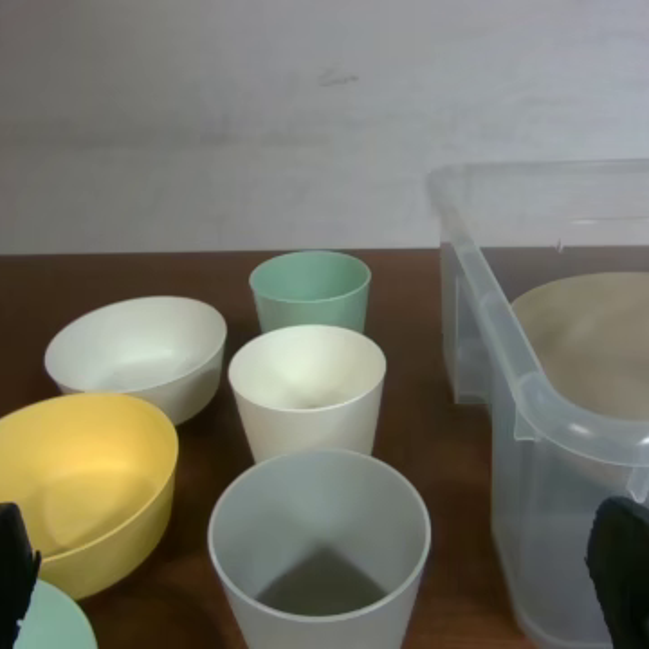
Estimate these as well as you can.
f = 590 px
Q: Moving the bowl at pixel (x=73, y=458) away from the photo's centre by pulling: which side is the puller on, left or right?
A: left
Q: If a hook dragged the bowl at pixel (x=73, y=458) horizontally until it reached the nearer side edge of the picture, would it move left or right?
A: left
